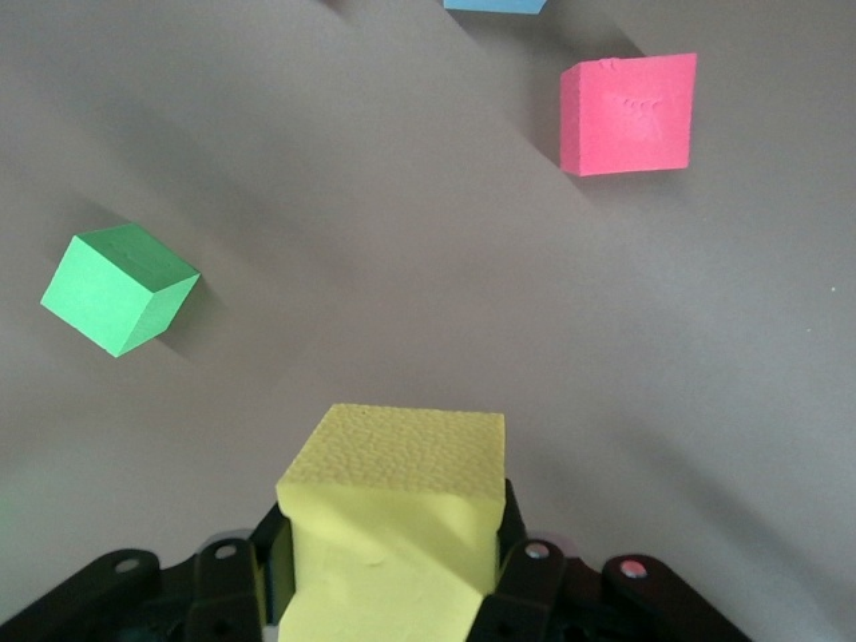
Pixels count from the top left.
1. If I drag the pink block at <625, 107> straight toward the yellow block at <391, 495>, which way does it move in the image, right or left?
left
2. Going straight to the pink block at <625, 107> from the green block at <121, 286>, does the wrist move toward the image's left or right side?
right
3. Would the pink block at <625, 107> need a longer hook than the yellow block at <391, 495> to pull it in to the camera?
yes
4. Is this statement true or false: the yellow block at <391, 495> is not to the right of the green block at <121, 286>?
false
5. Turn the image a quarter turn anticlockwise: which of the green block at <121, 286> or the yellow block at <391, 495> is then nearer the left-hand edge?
the green block
